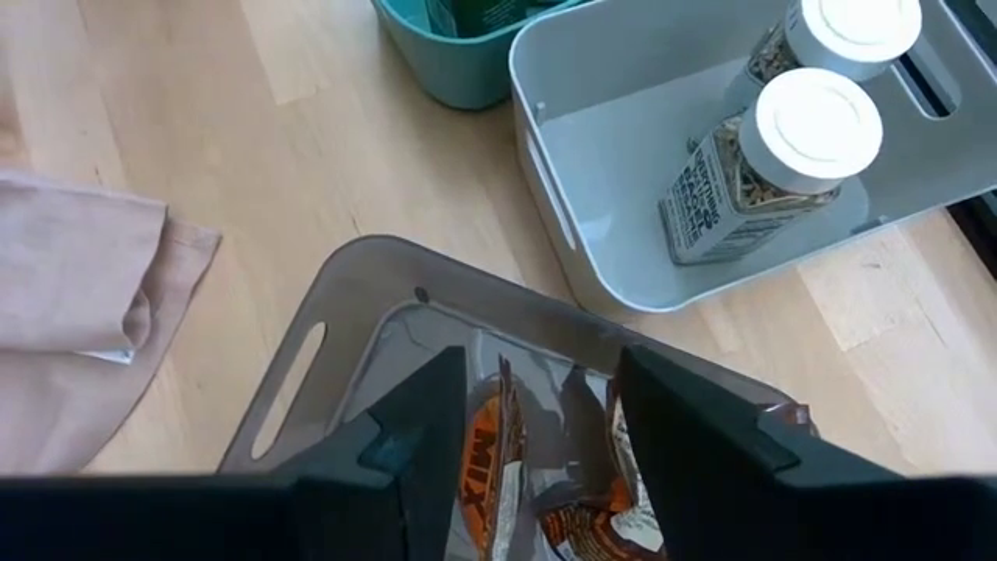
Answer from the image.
Which side of the image is free of the jar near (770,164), right or left?
left
A card covers exactly one half of the image, left or right. Which half must it be if the jar is hidden?
right
